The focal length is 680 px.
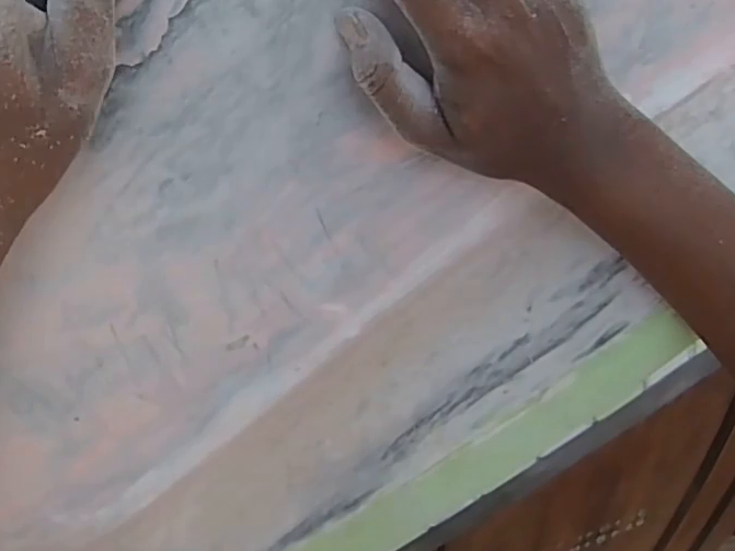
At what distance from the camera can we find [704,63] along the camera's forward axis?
303 mm

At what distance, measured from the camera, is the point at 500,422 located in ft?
0.895

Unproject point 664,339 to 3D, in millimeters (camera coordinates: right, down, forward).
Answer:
(127, 24, 262)

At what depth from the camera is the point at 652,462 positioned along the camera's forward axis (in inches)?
31.36

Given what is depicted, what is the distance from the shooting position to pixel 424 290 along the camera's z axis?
1.081 feet

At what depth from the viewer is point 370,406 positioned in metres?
0.313

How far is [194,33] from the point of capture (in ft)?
0.734

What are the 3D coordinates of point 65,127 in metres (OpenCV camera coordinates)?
(-0.084, -0.044, 0.175)

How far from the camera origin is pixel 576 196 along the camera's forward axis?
0.258 metres

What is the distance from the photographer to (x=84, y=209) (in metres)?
0.250

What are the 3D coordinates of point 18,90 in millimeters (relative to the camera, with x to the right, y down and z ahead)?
(-88, -50, 154)

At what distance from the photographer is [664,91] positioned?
1.004ft
